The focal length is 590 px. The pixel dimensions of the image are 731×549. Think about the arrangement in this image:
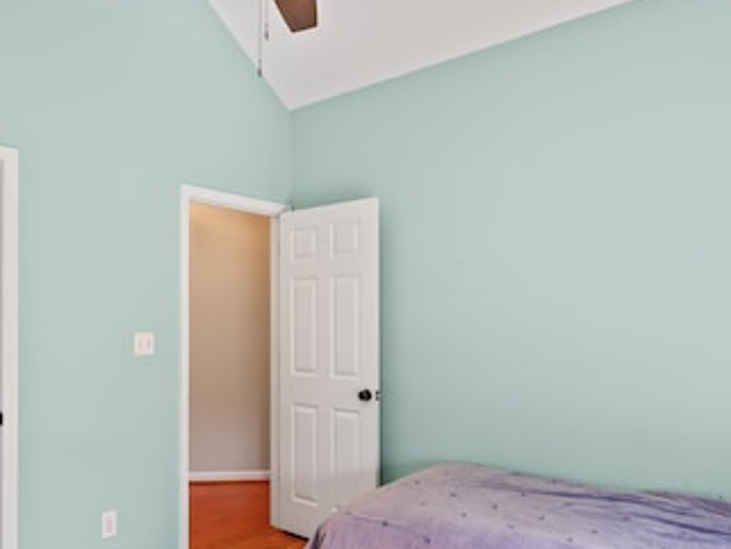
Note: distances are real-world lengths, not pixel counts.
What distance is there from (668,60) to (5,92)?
280cm

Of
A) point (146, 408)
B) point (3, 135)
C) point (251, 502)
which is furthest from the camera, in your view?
point (251, 502)

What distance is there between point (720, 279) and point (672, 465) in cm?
80

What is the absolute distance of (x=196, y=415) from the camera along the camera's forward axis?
188 inches

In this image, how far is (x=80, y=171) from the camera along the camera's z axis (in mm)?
2634

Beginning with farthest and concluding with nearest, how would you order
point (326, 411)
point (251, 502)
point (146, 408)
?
point (251, 502), point (326, 411), point (146, 408)

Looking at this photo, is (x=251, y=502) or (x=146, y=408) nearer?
(x=146, y=408)

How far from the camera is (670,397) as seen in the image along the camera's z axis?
2.61m

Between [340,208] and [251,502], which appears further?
[251,502]

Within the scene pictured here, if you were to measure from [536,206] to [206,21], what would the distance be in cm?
206

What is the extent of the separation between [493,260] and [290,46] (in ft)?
5.55

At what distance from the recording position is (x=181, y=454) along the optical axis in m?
2.99

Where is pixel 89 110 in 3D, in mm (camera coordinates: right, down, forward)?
(-1306, -766, 2688)

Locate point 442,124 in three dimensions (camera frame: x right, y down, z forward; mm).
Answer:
(395, -803, 3309)

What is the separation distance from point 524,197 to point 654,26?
2.85 feet

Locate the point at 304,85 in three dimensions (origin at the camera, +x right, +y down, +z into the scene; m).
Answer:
(-0.40, -1.16, 3.69)

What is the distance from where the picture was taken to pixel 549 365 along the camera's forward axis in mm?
2915

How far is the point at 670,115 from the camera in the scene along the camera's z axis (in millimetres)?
2687

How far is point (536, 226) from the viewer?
2.99 metres

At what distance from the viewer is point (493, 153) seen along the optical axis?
3.14 m

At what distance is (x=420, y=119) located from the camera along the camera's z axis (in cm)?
339

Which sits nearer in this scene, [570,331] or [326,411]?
[570,331]

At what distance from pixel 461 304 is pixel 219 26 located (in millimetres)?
2088
